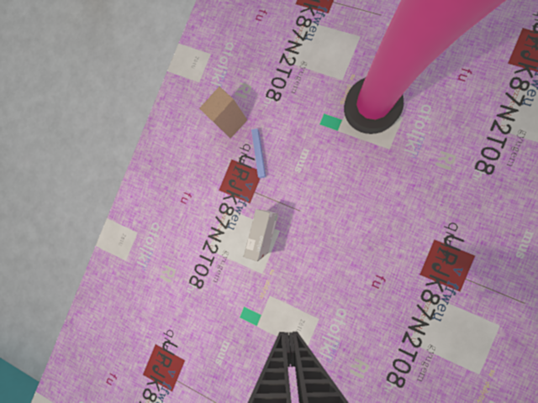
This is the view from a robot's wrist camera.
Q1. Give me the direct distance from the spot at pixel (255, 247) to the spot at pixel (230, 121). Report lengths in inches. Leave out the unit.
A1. 8

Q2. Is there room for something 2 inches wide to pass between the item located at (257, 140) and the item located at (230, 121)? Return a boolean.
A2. false

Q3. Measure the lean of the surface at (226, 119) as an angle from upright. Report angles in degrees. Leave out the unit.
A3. 0

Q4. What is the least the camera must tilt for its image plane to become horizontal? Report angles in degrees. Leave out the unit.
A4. 10

